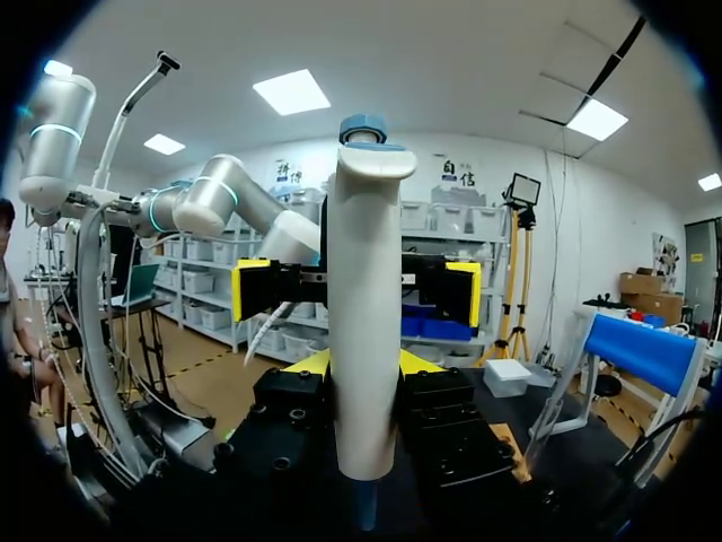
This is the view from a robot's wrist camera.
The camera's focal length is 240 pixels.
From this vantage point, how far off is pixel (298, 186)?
~2690 mm.
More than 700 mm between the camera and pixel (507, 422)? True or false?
False.
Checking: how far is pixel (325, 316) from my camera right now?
~2044 mm.
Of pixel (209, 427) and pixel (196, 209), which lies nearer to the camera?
Pixel (196, 209).
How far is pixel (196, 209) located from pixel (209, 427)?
~1405 mm.
